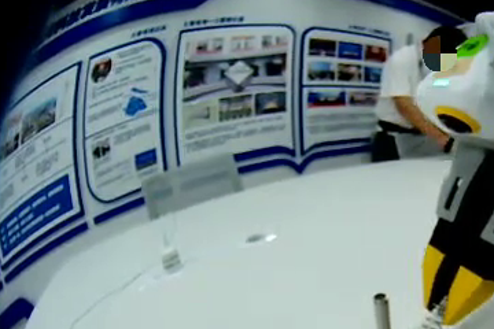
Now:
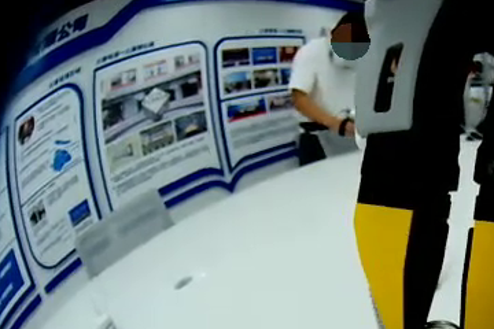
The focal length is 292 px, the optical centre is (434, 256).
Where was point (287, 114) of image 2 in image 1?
[367, 111]
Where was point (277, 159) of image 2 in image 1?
[350, 152]
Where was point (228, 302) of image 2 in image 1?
[300, 261]
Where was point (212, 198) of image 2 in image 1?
[280, 174]
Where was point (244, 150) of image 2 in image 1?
[320, 136]
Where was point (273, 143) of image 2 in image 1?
[349, 135]
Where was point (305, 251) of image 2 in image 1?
[376, 235]
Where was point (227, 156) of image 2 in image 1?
[301, 139]
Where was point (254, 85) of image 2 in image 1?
[337, 77]
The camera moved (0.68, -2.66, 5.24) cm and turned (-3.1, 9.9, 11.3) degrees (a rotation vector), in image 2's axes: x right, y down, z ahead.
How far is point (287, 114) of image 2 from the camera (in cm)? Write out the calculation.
Same point in image 1: (367, 111)
Lens distortion: too large to triangulate
Depth by eye ≈ 214.8 cm
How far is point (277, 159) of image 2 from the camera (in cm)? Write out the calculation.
Same point in image 1: (350, 152)
Lens distortion: too large to triangulate
Depth by eye ≈ 220.3 cm
